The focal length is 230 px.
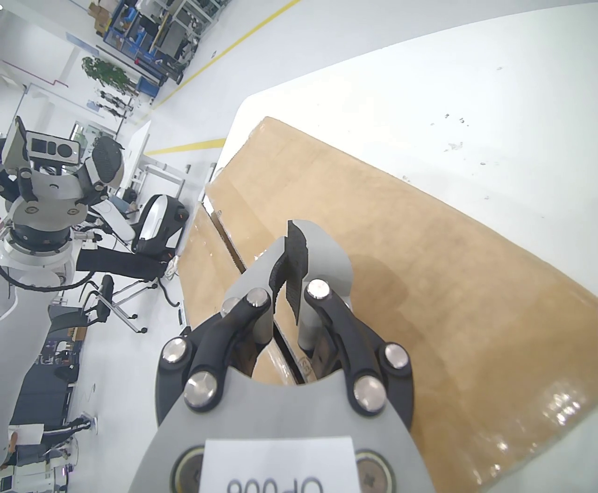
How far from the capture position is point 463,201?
240mm

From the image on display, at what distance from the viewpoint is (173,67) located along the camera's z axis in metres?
4.270

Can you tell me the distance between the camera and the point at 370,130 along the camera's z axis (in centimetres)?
34.9

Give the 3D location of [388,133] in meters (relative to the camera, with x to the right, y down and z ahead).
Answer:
(0.142, -0.151, 0.325)

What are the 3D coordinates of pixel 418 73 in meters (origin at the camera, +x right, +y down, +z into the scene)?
(0.186, -0.237, 0.313)

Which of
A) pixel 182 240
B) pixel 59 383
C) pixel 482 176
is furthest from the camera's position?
pixel 59 383

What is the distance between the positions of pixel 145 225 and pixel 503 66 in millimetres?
2440

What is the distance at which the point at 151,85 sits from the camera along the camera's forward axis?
17.355 ft

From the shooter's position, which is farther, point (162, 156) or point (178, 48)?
point (178, 48)

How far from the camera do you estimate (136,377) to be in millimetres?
2173

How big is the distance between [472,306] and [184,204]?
8.866 ft

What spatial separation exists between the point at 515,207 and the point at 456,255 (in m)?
0.180

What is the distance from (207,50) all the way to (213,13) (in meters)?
1.045

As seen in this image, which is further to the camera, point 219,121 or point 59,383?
point 59,383

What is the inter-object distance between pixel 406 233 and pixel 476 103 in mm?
258

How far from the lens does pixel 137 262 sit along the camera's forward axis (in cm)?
200.0

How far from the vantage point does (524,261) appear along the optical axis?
0.283 feet

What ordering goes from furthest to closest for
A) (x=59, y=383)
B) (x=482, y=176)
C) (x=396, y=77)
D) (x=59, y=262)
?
(x=59, y=383)
(x=396, y=77)
(x=59, y=262)
(x=482, y=176)

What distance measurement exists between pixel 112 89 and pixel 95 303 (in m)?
6.520

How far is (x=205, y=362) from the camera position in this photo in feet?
0.199

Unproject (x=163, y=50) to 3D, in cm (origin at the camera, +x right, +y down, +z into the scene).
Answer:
(-252.2, -360.8, 411.8)

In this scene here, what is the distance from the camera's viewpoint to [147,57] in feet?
14.394

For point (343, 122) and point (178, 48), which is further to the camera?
point (178, 48)
